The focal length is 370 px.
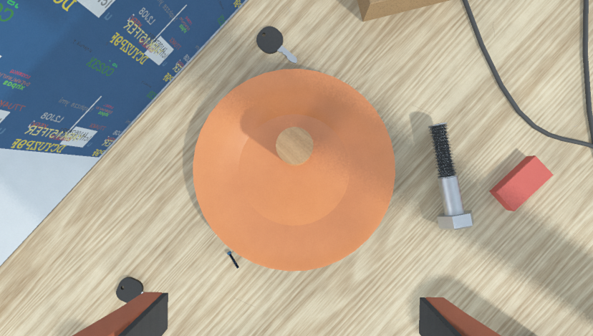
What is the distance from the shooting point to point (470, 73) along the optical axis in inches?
15.48

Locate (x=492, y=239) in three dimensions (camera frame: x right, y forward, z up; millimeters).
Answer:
(206, 389, -76)

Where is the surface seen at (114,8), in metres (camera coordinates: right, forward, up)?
(-0.379, 0.772, 0.332)

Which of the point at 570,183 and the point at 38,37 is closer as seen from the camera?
the point at 570,183

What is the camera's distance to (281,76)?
377mm

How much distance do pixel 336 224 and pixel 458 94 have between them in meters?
0.189

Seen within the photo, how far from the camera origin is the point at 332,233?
379 mm

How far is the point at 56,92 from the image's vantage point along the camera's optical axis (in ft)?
2.689

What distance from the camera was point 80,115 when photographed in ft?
3.135

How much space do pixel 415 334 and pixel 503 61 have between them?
0.304 meters

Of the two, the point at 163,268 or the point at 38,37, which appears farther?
the point at 38,37

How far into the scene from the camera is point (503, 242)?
0.389 metres

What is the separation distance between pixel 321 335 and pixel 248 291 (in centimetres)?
8.9

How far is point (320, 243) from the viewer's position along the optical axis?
0.378m

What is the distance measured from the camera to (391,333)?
38.8 cm

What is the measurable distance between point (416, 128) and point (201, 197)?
0.235m
